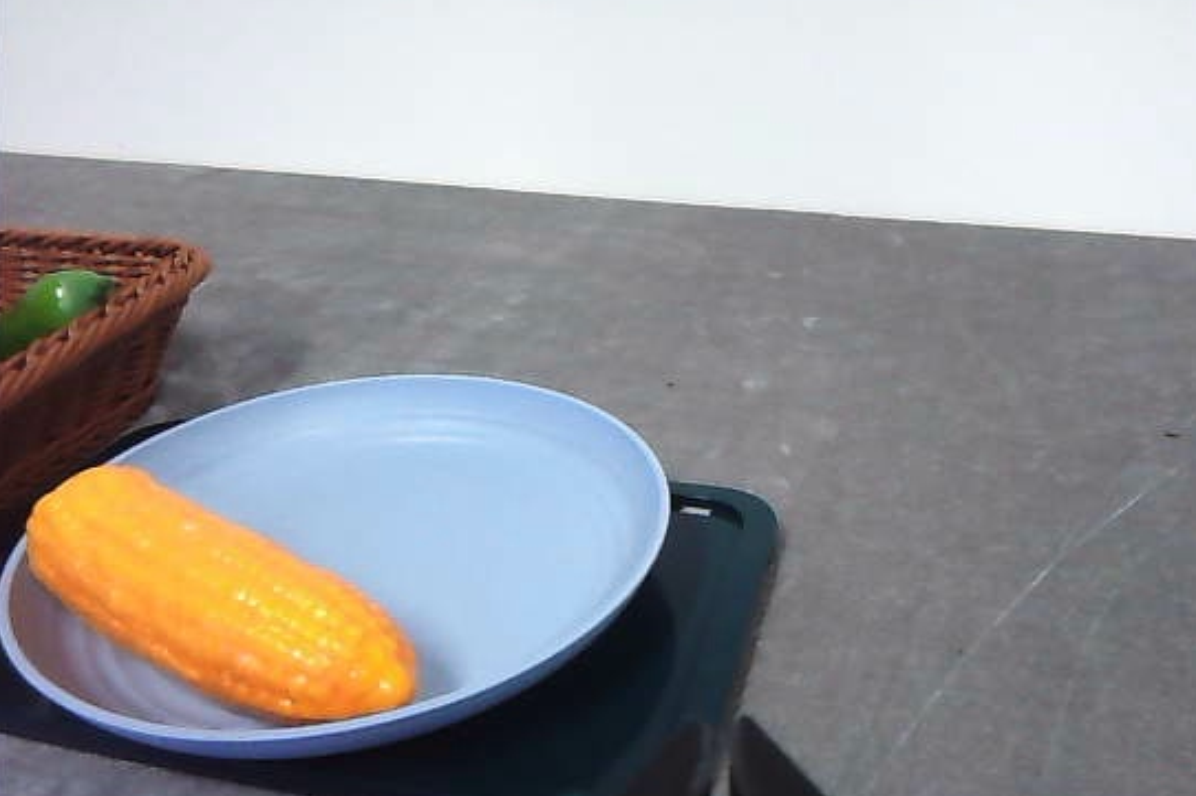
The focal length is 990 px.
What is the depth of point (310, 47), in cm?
71.6
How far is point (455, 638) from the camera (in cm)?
30.8
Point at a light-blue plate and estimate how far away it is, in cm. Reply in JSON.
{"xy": [493, 510], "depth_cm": 36.5}
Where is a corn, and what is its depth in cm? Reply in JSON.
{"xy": [184, 587], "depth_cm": 26.4}
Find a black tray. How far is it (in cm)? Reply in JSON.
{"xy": [532, 766], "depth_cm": 26.9}
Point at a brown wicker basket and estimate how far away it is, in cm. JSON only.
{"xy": [67, 395], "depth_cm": 37.7}
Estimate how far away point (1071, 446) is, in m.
0.436
